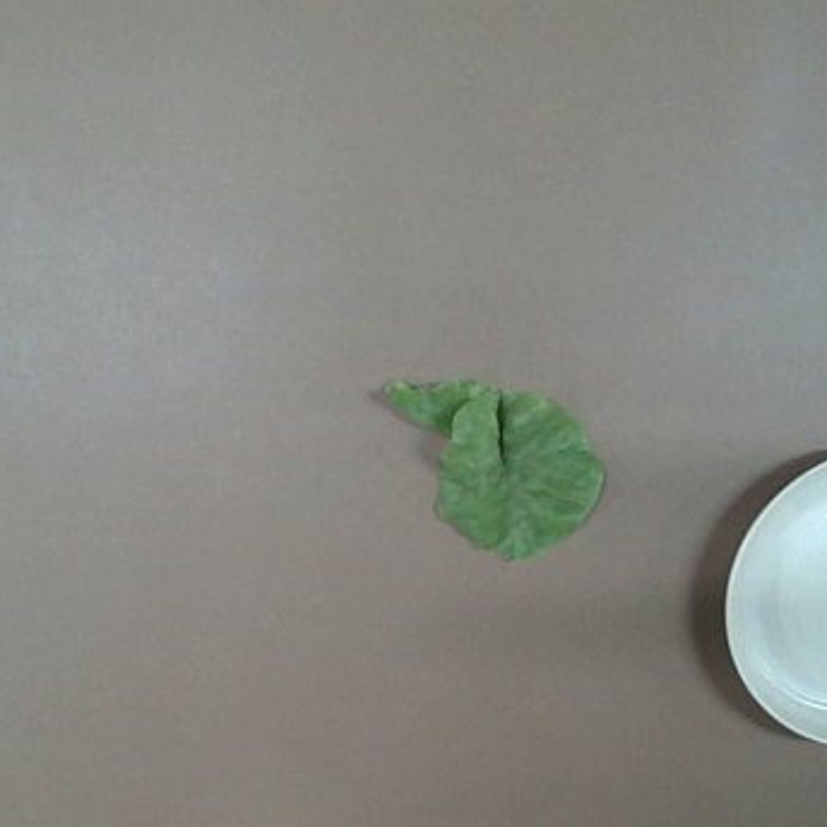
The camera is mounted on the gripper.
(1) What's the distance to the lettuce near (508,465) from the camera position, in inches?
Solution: 23.4
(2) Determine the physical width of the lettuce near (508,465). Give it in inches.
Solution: 3.7
